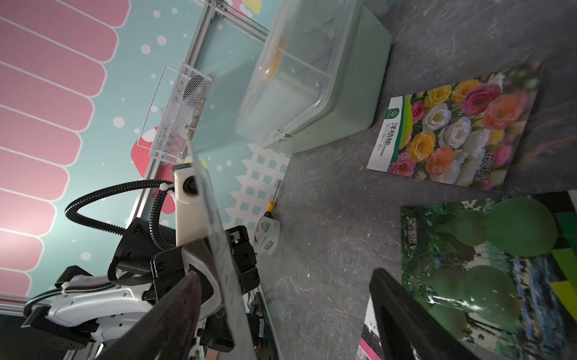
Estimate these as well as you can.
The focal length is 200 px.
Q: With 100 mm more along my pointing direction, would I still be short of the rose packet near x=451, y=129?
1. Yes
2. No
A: 1
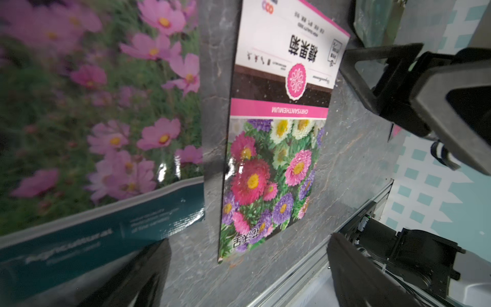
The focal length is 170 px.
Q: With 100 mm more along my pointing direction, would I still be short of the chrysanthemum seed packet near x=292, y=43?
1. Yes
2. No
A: 2
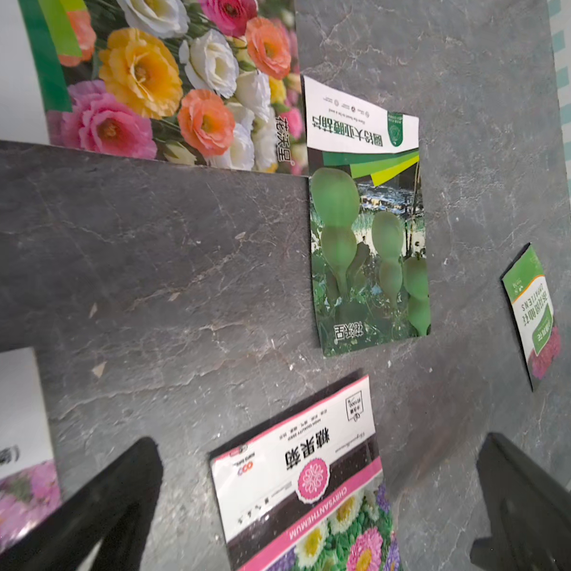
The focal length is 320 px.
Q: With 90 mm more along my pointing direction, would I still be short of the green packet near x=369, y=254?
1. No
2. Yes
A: 2
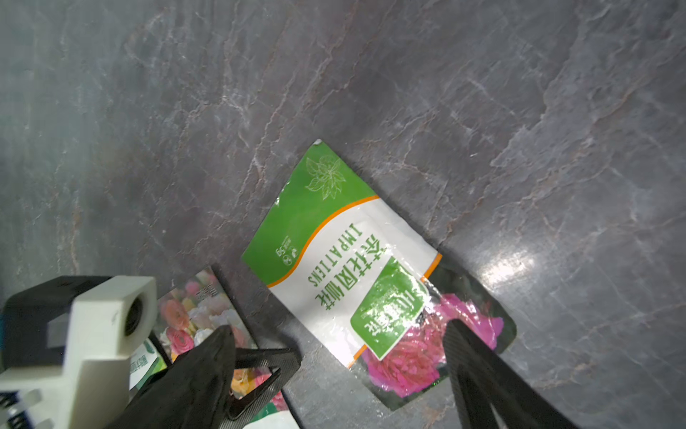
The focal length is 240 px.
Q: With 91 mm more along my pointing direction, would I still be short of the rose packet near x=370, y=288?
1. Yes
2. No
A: 2
